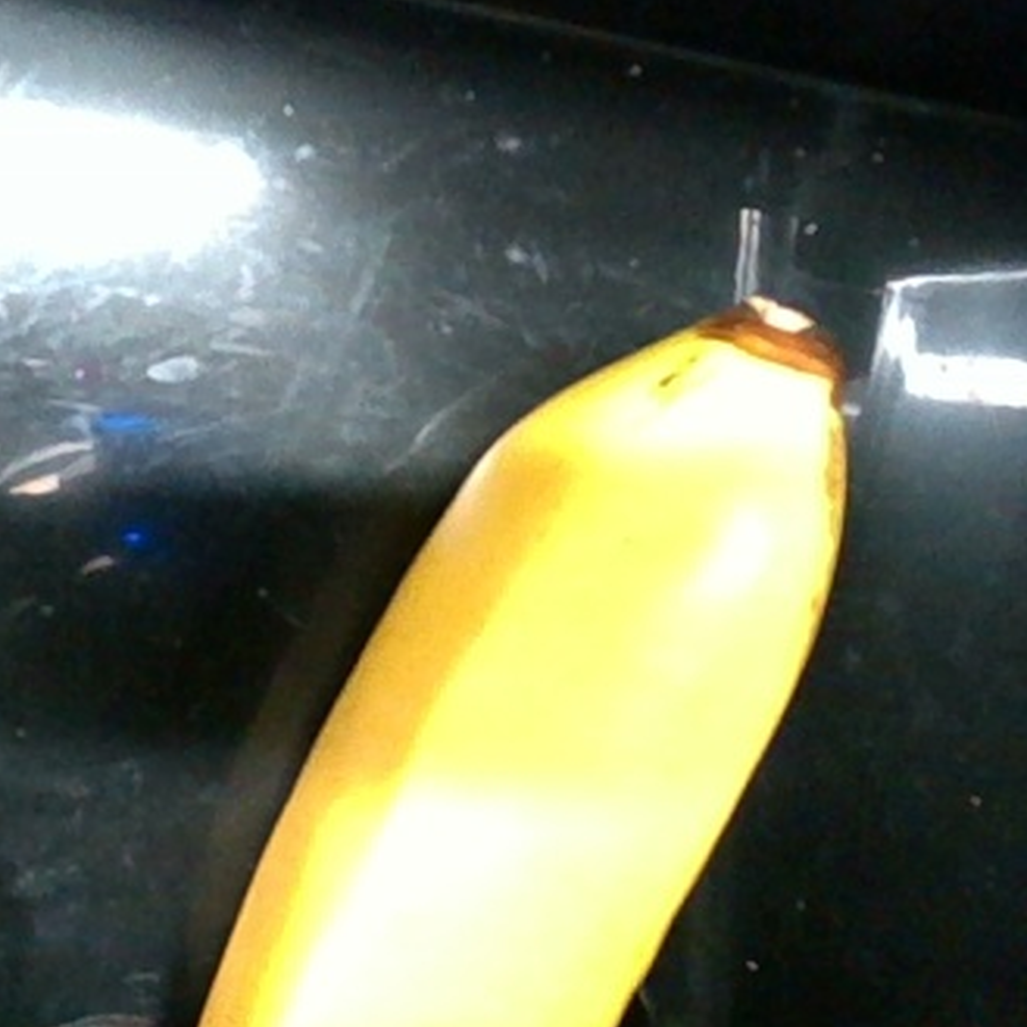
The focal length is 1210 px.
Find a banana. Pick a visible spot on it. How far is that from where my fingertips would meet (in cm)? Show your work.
Where the fingertips would meet: pixel (267, 1007), depth ≈ 16.4 cm
Banana: pixel (519, 791), depth ≈ 10.6 cm
Ahead = object depth - fingertip depth = 10.6 - 16.4 = -5.8 cm
Right of the fingertips ≈ 2.6 cm
Down from the fingertips ≈ -4.1 cm
Straight-line distance = √(ahead² + right² + down²) = √((-5.8)² + 2.6² + (-4.1)²) = 7.6 cm
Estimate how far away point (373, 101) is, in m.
0.132
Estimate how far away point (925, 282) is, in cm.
14.6
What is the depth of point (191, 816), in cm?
14.2
